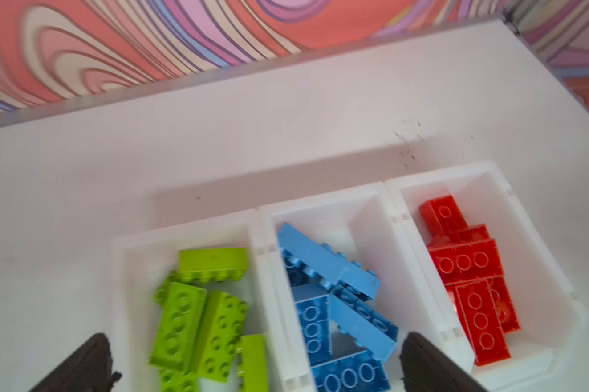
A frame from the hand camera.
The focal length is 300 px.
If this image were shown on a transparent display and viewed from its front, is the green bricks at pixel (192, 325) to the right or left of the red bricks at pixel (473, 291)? Left.
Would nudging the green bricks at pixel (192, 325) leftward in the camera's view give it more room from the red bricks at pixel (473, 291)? Yes.
